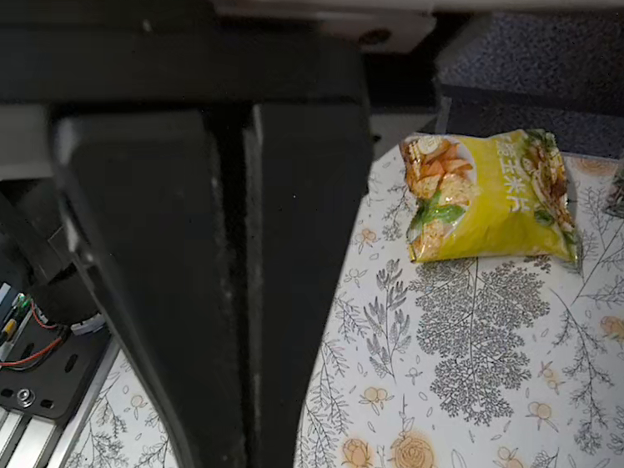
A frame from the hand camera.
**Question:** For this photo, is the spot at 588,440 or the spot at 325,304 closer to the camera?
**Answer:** The spot at 325,304.

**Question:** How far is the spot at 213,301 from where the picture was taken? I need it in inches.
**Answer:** Roughly 3.3 inches.

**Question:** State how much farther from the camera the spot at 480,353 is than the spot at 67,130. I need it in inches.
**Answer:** Estimated 14.0 inches.

